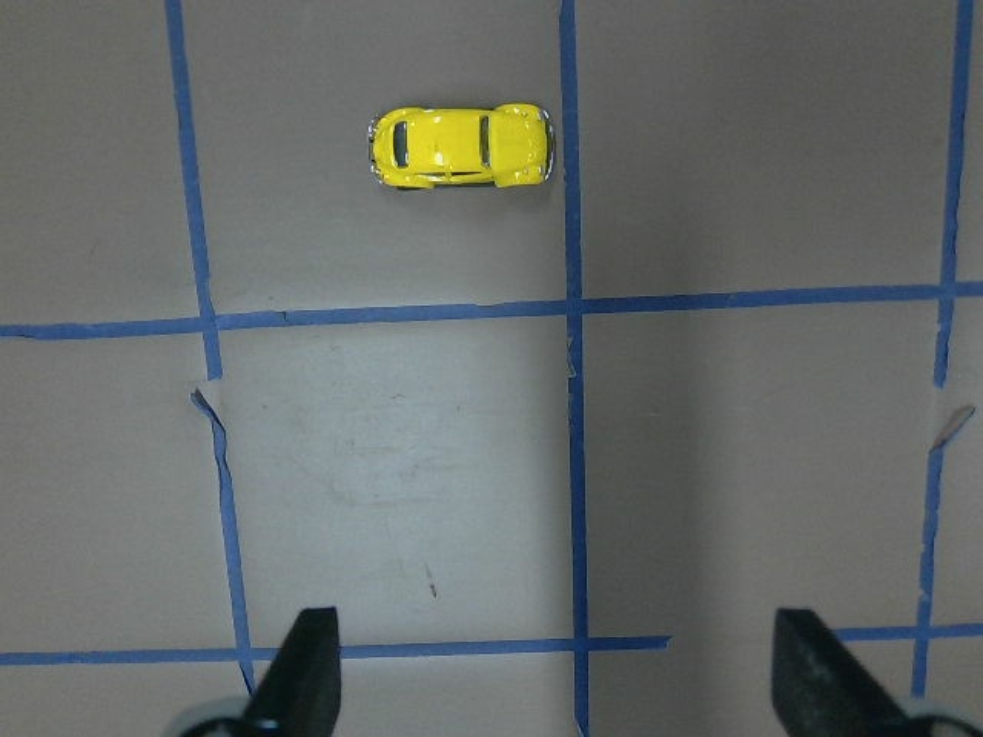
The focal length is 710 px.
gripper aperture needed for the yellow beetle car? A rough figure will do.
4 centimetres

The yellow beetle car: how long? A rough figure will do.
11 centimetres

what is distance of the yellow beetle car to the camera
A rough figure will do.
42 centimetres

